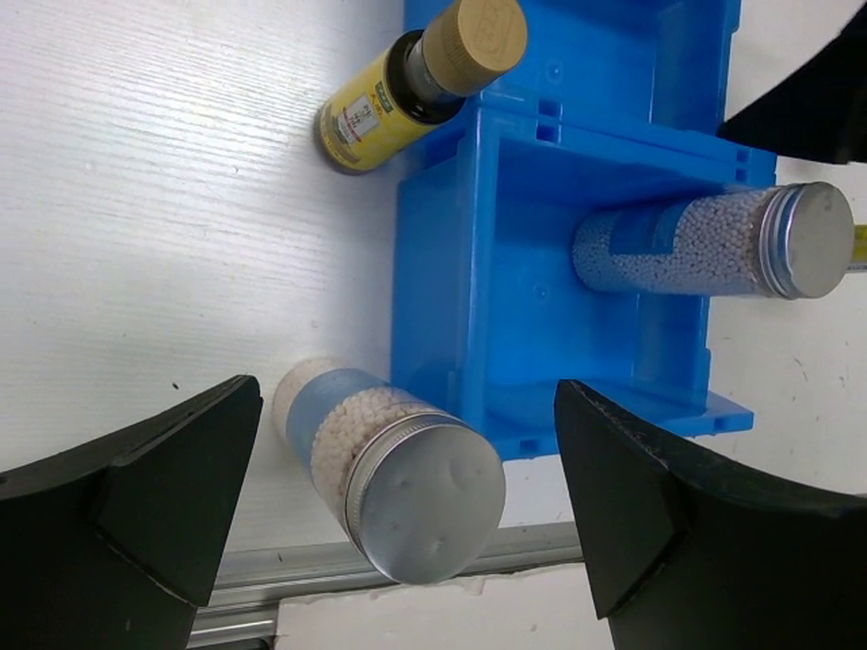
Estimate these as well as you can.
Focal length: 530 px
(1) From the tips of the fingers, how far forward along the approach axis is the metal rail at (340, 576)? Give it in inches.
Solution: 0.3 in.
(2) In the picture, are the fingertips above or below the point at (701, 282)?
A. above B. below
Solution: B.
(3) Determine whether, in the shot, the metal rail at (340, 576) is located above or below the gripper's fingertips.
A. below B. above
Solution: A.
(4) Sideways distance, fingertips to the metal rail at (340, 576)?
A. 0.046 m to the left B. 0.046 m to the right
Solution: A.
